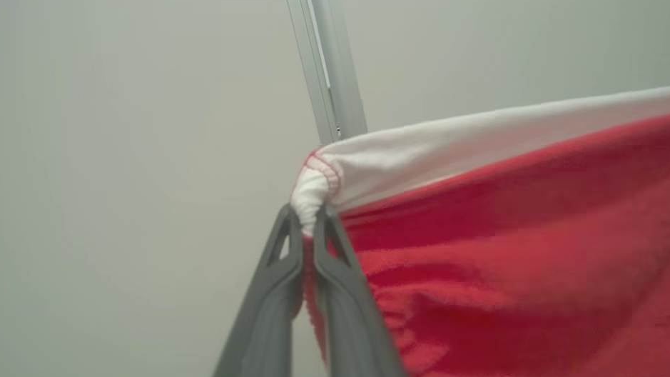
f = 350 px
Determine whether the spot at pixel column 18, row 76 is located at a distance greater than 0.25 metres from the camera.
Yes
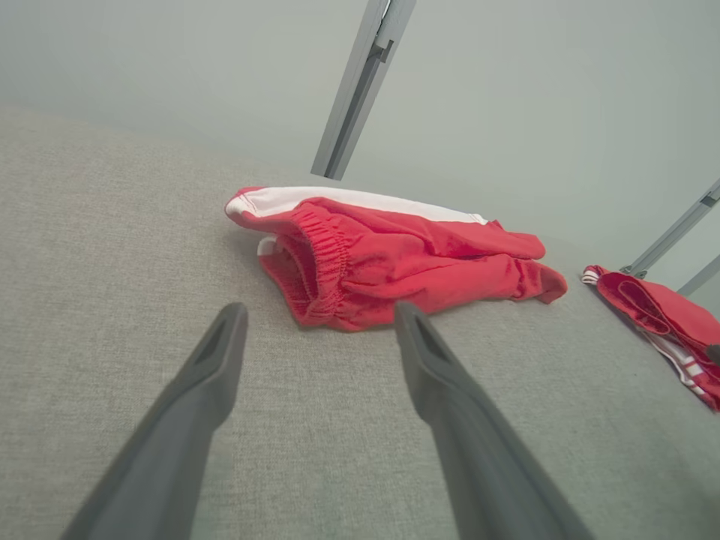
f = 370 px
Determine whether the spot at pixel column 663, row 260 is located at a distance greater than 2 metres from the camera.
No
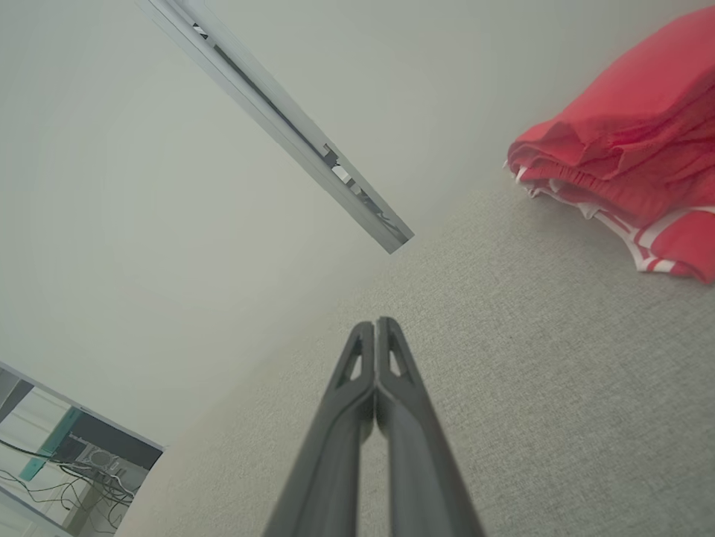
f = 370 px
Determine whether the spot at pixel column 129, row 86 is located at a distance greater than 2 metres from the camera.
No
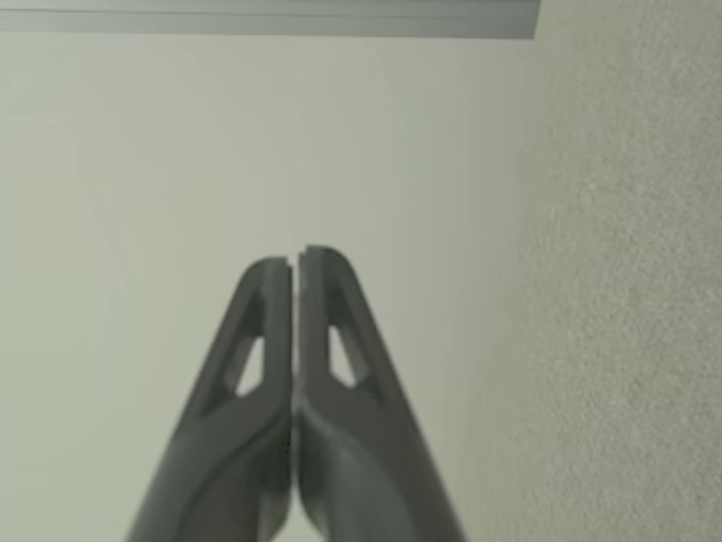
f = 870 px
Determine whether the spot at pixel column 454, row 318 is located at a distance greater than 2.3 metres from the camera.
No
